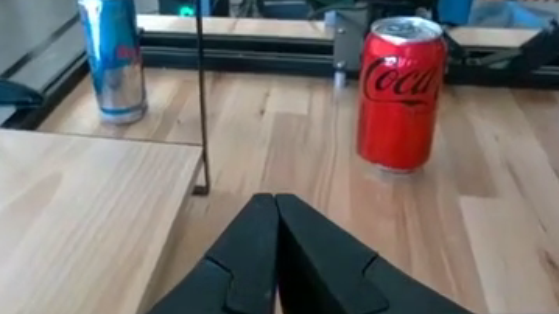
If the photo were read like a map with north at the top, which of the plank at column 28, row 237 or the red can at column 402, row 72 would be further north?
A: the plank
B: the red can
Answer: B
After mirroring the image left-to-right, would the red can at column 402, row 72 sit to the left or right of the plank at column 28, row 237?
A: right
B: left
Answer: B
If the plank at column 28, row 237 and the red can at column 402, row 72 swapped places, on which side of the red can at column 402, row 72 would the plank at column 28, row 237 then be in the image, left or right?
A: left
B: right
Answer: B
